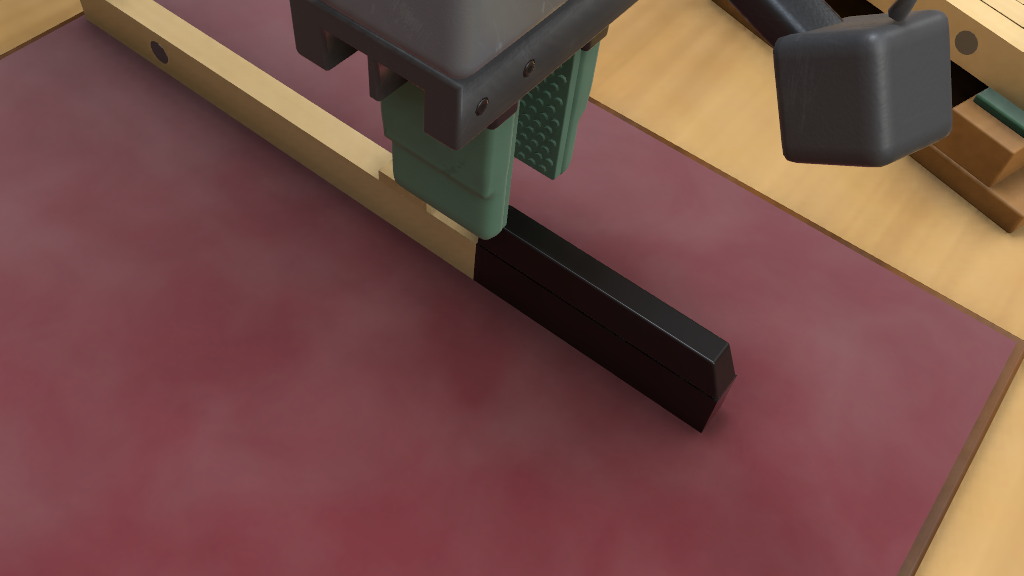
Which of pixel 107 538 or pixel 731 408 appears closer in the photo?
pixel 107 538

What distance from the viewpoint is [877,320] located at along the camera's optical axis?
0.331 metres

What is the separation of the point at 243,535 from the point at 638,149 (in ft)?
0.690

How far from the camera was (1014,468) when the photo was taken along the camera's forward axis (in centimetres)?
30.8

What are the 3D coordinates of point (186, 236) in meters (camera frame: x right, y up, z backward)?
(-0.116, 0.018, -0.329)

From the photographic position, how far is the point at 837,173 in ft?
1.267

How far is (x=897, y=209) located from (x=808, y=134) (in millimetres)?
231

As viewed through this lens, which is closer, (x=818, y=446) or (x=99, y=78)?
(x=818, y=446)

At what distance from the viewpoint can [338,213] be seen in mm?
341

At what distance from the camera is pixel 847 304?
334 millimetres

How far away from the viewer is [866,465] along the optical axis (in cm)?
29.6

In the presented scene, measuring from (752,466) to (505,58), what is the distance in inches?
6.21

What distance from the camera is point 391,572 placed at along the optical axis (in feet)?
0.863

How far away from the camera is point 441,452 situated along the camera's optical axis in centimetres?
28.7

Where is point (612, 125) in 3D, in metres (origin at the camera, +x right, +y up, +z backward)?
(0.041, 0.067, -0.381)

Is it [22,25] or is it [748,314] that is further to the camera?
[22,25]

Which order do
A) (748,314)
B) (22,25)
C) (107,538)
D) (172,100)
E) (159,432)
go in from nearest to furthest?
(107,538) → (159,432) → (748,314) → (172,100) → (22,25)

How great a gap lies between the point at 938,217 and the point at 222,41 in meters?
0.306

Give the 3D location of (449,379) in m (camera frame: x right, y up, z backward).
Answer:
(-0.020, -0.030, -0.303)

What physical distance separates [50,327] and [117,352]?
0.082 ft

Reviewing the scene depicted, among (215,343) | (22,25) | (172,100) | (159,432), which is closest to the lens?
(159,432)

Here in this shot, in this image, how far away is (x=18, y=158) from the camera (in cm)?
34.5

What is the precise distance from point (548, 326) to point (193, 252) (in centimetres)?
12.7
